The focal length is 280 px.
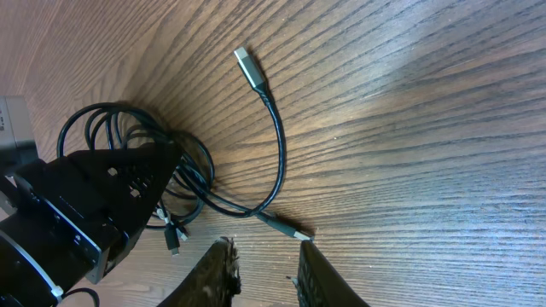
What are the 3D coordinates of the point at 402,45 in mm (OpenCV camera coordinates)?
(70, -57, 146)

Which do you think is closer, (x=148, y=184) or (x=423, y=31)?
(x=423, y=31)

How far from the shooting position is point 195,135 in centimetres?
25.5

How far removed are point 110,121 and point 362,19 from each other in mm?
274

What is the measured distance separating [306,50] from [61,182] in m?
0.166

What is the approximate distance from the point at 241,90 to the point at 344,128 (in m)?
0.083

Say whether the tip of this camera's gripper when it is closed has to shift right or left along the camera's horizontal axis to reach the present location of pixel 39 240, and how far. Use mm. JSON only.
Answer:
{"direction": "left", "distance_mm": 127}

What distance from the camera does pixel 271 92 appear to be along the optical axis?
198 mm

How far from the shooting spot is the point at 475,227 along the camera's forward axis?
15.6 centimetres

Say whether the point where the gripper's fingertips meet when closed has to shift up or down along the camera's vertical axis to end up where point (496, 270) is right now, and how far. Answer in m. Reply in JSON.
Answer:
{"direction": "down", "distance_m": 0.033}

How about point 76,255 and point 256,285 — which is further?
point 256,285

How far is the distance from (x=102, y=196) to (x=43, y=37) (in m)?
0.312

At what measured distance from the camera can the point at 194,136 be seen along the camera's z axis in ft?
0.841

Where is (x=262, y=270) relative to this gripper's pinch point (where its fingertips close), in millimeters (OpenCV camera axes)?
(-8, 81, 174)

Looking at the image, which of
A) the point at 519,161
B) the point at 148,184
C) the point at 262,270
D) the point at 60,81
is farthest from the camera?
the point at 60,81

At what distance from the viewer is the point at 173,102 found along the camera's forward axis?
0.258 metres

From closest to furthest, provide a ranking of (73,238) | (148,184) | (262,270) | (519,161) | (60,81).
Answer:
(519,161) < (73,238) < (148,184) < (262,270) < (60,81)

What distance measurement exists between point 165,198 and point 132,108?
0.349 ft

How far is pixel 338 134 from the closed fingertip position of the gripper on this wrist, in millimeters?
108

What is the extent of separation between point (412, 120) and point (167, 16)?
0.666 feet

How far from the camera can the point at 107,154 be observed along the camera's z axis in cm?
19.3

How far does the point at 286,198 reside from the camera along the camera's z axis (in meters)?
0.223

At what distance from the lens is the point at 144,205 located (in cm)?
18.9

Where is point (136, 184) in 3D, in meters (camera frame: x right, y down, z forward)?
(-0.097, 0.024, 0.199)

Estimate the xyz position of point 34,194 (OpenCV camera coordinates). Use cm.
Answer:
(-13.0, 2.3, 15.1)

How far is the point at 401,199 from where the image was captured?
0.173m
